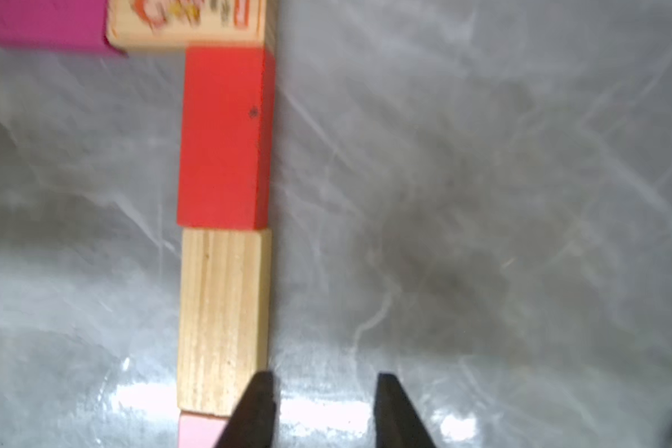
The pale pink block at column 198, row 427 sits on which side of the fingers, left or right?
left
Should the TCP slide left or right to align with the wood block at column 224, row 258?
left
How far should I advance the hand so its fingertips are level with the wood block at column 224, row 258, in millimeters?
roughly 44mm
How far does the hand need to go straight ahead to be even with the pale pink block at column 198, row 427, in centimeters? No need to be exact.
roughly 2cm
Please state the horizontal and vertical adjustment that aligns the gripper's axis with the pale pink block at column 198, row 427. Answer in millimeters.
44mm to the left; 43mm down
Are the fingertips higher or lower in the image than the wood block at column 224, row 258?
lower
